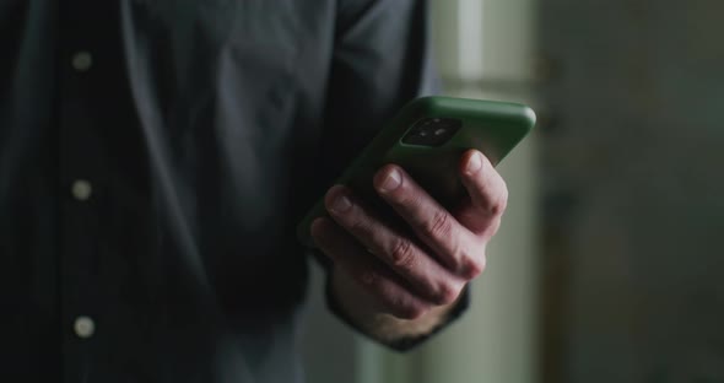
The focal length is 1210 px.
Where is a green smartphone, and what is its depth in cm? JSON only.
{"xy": [432, 147], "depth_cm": 58.7}
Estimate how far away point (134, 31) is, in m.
0.683
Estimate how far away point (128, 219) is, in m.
0.671
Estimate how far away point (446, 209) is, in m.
0.624
